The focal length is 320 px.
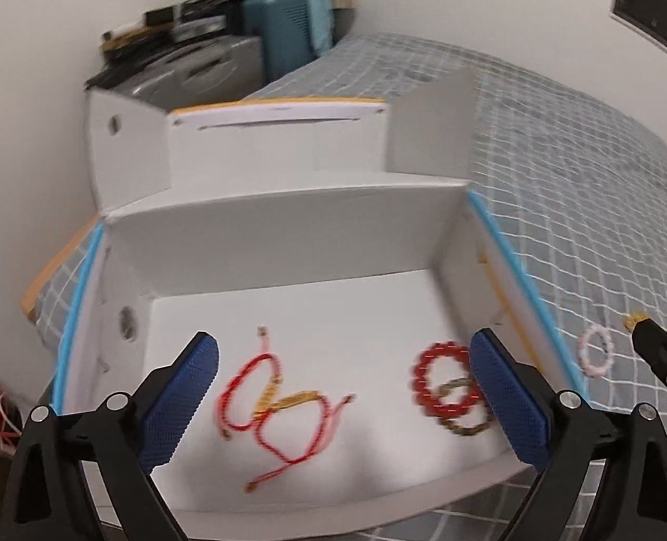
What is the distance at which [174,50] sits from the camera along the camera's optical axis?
0.580m

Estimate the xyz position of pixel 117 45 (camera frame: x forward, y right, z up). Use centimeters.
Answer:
(48.4, -51.9, 51.6)

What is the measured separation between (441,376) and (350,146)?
1.168 feet

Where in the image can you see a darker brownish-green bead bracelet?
(465, 420)

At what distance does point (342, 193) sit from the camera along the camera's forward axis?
261 millimetres

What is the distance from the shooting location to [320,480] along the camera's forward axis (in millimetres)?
223

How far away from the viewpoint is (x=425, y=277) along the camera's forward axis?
35.6cm

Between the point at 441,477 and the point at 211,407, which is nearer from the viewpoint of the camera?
the point at 441,477

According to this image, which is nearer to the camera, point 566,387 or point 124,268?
point 566,387

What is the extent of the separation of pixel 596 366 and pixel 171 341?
481 mm

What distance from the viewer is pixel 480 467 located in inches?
8.23

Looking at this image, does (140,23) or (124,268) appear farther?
(140,23)

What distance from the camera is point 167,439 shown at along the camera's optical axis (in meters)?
0.072

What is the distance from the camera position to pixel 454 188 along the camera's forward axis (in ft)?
0.902

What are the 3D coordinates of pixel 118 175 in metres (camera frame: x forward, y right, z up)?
(0.255, -0.214, 0.090)

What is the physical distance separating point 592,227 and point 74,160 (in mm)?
1173

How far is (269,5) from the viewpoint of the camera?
65.2 centimetres

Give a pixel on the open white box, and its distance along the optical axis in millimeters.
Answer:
(288,241), 292 millimeters

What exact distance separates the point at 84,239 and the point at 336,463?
44.7 centimetres
